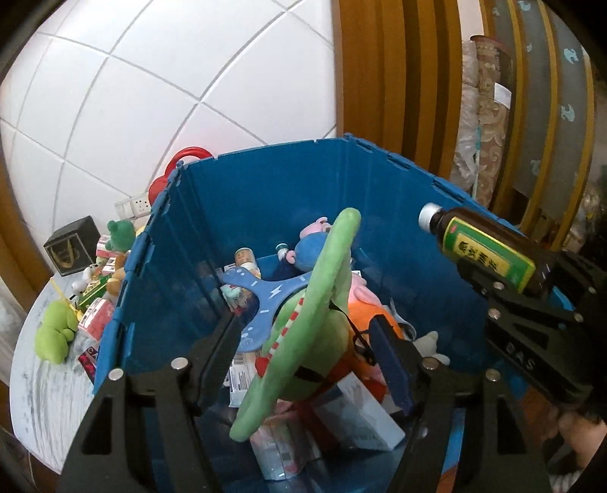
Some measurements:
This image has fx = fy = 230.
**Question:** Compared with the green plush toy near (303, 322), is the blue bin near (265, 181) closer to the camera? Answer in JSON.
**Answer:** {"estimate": false}

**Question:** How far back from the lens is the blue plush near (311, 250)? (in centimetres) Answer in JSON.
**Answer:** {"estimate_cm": 46.7}

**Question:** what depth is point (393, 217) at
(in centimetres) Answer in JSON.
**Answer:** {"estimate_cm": 38.3}

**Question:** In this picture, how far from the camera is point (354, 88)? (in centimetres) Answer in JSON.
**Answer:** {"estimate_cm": 53.6}

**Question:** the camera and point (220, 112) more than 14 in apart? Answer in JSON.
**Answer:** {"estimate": true}

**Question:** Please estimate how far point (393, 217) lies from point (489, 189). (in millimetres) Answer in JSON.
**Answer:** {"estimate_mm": 838}

